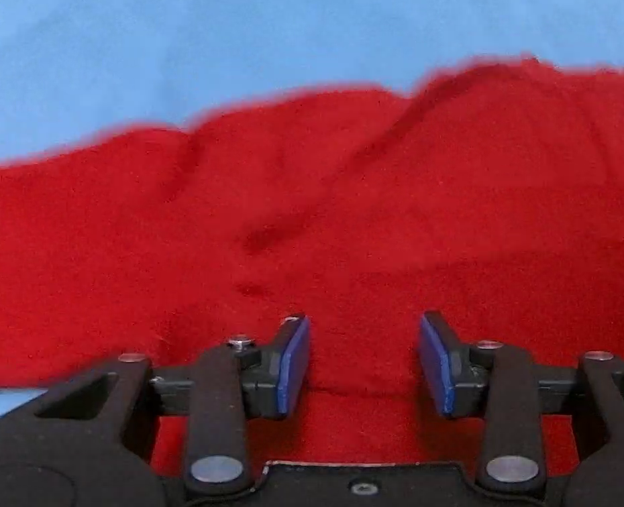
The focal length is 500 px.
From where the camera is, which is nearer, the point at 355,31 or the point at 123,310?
the point at 123,310

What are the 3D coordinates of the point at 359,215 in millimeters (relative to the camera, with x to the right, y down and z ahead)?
(20, -16, 207)

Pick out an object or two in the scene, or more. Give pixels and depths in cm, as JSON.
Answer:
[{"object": "red garment", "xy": [437, 203], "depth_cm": 21.0}]

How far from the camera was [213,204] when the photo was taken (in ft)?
0.70

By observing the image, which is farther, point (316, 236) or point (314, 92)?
point (314, 92)

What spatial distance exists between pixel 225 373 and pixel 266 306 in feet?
0.29

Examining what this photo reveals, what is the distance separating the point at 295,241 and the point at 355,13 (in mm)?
211

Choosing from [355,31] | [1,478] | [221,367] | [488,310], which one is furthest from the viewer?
[355,31]

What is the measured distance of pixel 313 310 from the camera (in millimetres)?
180

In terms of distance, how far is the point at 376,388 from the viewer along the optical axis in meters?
0.16

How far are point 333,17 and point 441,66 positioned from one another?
0.09 metres

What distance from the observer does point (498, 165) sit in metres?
0.22

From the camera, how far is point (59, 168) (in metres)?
0.23

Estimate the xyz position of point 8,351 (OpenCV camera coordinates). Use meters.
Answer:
(-0.123, 0.043, 0.169)

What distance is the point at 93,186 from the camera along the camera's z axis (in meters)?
0.22

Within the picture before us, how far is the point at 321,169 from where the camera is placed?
225 millimetres

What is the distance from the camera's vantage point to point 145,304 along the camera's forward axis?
7.27 inches

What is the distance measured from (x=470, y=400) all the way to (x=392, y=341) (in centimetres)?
7.5
